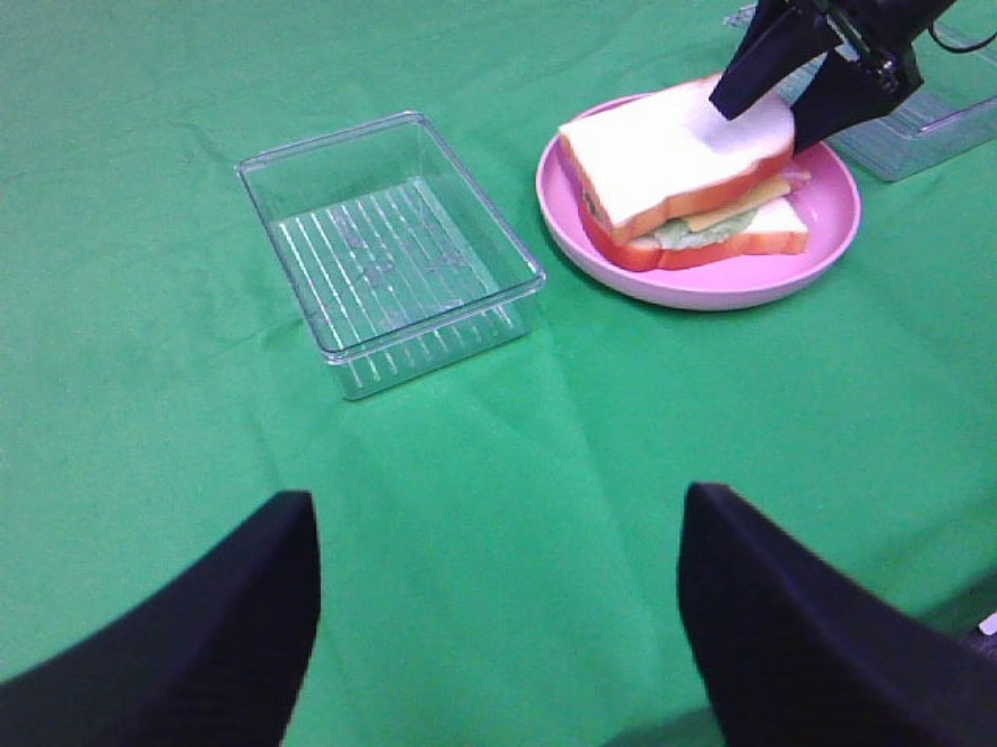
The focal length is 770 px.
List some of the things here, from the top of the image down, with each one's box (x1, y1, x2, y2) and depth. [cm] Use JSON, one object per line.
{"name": "clear plastic basket", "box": [724, 5, 997, 181], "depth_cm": 54.2}
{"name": "sandwich", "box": [559, 75, 809, 271], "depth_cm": 47.3}
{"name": "clear plastic basket", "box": [237, 112, 545, 398], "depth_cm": 50.9}
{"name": "pink plate", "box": [536, 137, 861, 310], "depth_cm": 51.8}

